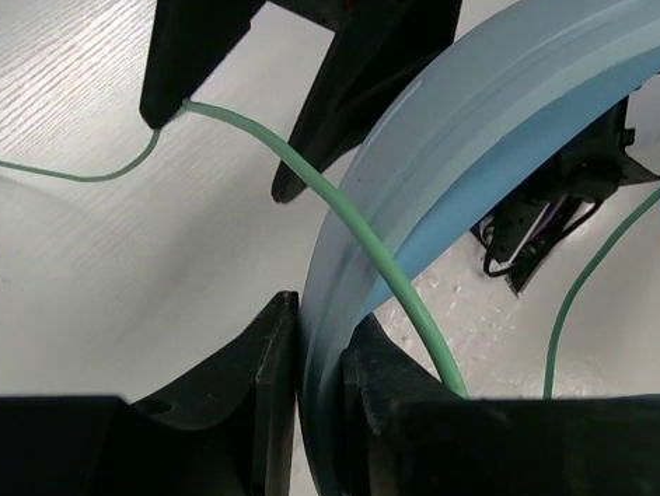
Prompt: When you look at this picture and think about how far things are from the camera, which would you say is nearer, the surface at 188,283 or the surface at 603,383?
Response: the surface at 188,283

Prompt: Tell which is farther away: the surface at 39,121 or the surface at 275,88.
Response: the surface at 275,88

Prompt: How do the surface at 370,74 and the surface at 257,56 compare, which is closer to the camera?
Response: the surface at 370,74

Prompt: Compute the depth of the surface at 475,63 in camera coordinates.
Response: 99 millimetres

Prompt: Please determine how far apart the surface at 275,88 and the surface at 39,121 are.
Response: 178 millimetres

